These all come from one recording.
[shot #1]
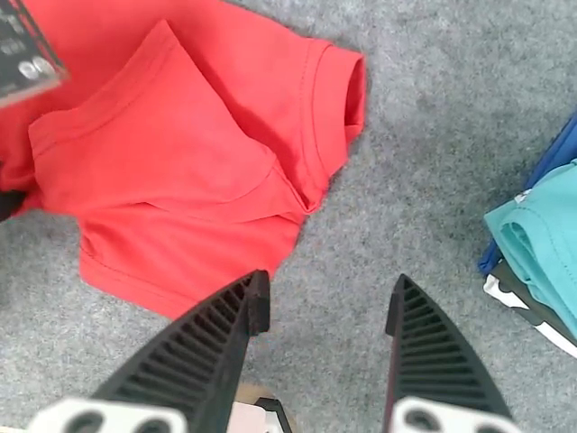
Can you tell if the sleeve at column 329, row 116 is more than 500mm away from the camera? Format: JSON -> {"result": false}
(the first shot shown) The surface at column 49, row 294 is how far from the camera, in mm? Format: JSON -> {"result_mm": 249}
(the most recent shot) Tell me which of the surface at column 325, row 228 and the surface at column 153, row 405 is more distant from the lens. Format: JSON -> {"result": "surface at column 325, row 228"}
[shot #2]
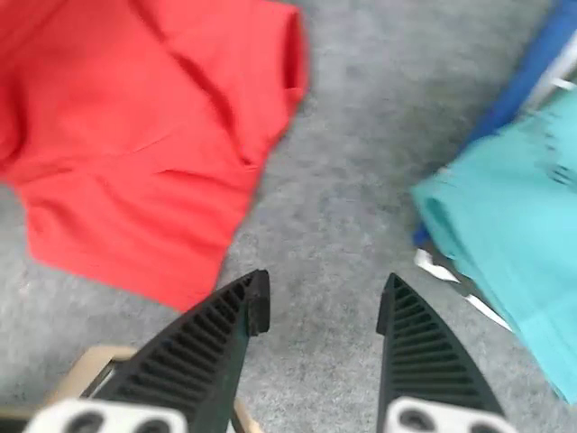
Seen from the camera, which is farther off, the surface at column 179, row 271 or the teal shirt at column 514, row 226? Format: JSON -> {"result": "surface at column 179, row 271"}
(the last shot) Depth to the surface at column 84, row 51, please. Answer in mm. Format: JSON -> {"result_mm": 211}
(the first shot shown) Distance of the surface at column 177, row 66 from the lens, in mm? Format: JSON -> {"result_mm": 226}
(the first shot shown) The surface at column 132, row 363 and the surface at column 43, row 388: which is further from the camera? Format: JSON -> {"result": "surface at column 43, row 388"}
